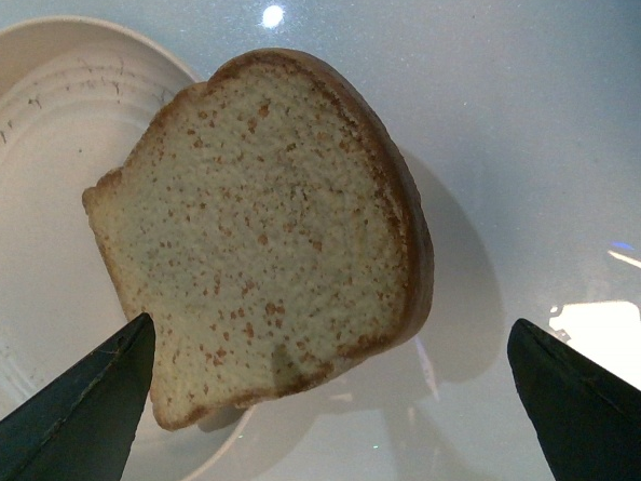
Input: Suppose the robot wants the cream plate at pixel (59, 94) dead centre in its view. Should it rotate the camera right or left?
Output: left
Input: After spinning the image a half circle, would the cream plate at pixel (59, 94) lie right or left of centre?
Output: right
